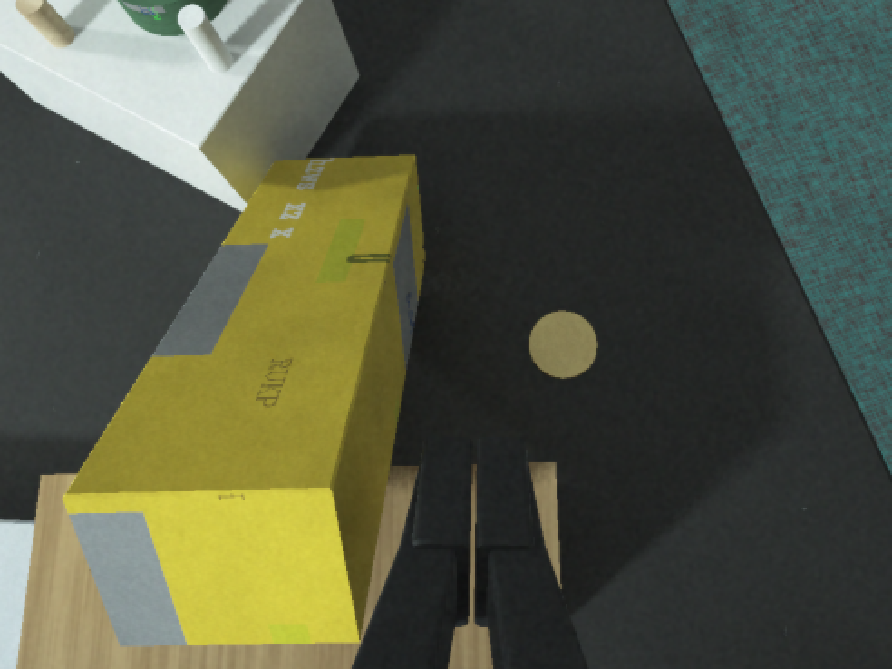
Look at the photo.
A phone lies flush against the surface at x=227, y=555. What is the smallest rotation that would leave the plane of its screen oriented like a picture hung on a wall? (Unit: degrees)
44°
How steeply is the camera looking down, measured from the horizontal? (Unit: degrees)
76°
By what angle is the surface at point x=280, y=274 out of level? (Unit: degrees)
44°
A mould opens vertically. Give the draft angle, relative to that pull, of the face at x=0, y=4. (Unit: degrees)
90°
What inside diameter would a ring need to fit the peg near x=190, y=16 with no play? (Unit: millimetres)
7 millimeters
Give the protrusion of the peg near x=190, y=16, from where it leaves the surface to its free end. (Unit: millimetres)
22 millimeters
